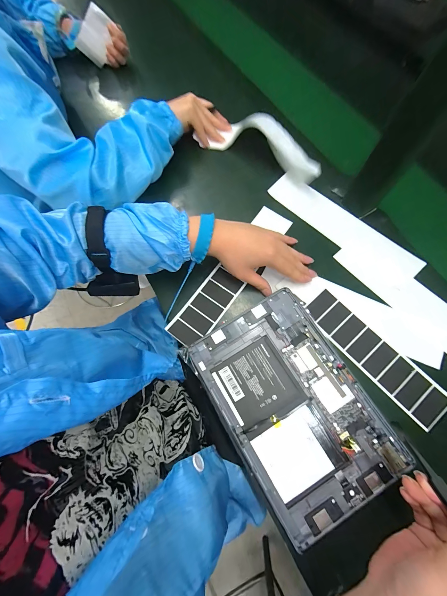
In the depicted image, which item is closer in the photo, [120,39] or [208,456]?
[208,456]

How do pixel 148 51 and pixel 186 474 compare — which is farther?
pixel 148 51

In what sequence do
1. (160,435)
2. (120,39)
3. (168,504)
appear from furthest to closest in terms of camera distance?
(120,39), (160,435), (168,504)

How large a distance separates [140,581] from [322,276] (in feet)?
1.243

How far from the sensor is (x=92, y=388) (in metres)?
0.208

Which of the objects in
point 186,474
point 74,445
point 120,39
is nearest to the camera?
point 74,445

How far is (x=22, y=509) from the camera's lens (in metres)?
0.145

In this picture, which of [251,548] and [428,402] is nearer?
[428,402]

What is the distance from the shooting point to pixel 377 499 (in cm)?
26.4

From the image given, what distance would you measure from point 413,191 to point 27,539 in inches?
23.38

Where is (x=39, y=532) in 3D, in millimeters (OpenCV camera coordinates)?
(-115, 146, 148)

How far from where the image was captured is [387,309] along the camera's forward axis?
349 millimetres

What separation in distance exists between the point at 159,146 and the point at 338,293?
0.379 m

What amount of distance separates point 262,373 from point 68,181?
1.301ft

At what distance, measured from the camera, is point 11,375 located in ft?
0.534

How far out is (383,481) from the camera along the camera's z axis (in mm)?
273

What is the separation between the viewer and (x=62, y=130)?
380 mm

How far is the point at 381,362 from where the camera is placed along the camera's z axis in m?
0.331

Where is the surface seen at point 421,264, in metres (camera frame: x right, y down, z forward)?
(0.300, -0.050, 0.360)

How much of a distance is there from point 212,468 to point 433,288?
40.3 cm

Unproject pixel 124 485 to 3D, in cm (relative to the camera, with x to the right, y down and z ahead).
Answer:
(-9.1, 17.3, 22.0)

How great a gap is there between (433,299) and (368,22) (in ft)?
4.031

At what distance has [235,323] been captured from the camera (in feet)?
1.101
